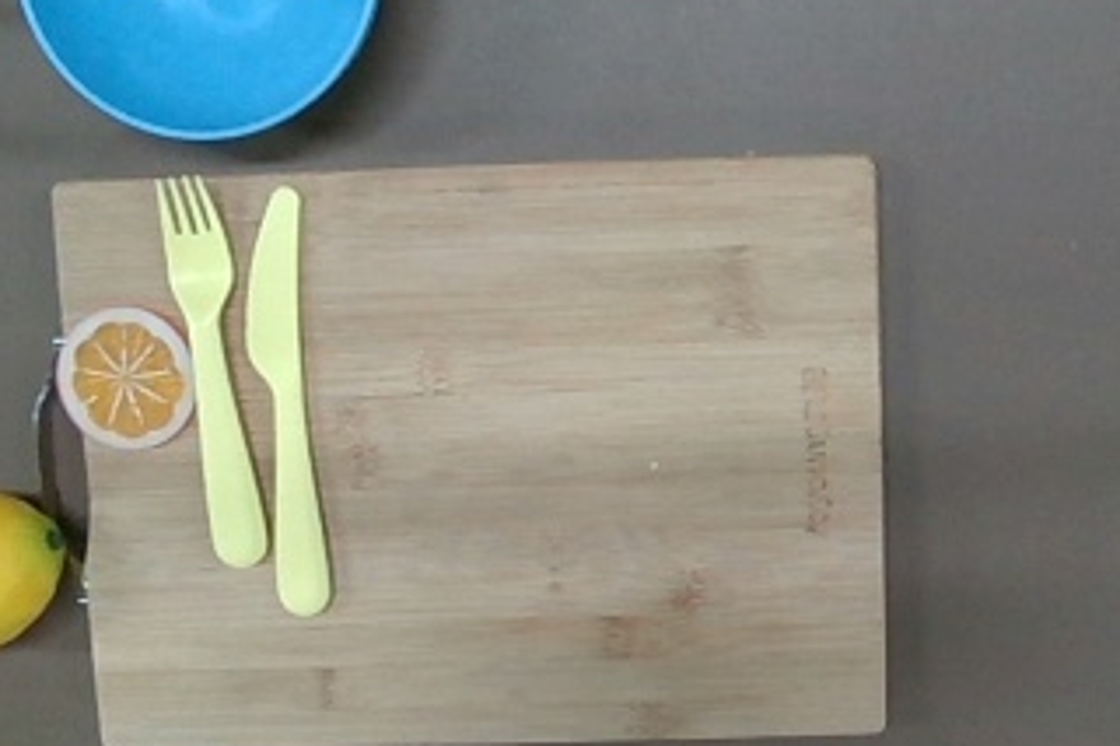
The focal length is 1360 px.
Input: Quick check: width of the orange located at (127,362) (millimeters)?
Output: 54 millimeters
